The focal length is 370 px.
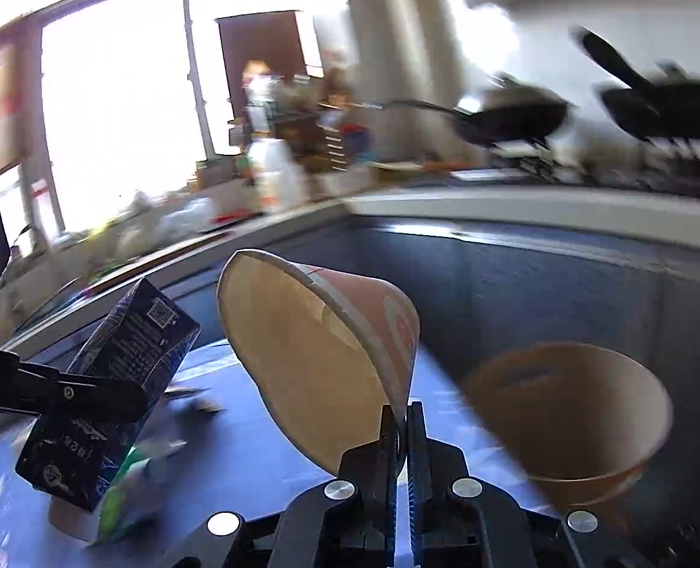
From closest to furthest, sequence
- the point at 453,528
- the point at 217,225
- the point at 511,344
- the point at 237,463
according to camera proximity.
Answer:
the point at 453,528 → the point at 237,463 → the point at 511,344 → the point at 217,225

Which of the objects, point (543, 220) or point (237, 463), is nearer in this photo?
point (237, 463)

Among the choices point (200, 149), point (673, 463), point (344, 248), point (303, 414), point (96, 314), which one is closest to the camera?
point (303, 414)

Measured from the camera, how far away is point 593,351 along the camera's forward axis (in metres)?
0.331

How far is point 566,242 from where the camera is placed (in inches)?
16.69

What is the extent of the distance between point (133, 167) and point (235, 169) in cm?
41.2

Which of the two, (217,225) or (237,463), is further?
(217,225)

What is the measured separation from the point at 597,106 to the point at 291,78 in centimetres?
105.1

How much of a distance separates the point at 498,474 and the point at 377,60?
1313mm

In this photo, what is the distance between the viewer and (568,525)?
0.168 feet

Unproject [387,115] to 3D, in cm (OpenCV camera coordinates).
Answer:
(11.4, -59.0, 119.1)

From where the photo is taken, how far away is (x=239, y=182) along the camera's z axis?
50.39 inches

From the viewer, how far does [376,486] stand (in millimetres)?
77

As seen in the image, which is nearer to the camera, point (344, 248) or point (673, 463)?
point (673, 463)

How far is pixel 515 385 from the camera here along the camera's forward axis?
366 mm

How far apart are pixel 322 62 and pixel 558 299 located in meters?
1.187

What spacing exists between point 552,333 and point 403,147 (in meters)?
0.931

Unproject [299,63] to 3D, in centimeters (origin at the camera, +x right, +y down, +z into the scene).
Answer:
(-24.6, -95.8, 139.5)

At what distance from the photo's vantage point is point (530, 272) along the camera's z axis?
49.6 centimetres

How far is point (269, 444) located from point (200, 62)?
1496 millimetres

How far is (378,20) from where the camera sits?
1.097 m

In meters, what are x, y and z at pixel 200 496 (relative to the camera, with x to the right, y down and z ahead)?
(-0.130, 0.169, 0.252)

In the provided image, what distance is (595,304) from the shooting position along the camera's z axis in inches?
16.04
